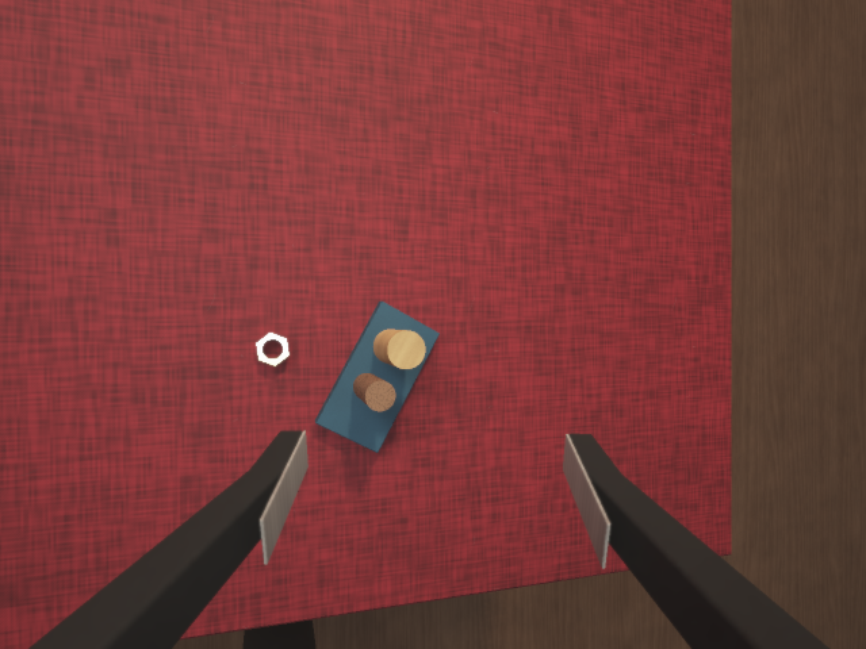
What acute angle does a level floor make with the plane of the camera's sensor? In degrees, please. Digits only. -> 16
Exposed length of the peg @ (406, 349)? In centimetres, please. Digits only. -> 4.1
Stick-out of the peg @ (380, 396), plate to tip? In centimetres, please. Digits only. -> 4.3
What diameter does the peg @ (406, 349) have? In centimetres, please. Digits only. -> 2.0
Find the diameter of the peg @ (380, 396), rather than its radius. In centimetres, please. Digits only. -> 1.5
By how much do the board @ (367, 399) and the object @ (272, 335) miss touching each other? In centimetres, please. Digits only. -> 3.1
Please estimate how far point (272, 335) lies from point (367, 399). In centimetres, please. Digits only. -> 7.0
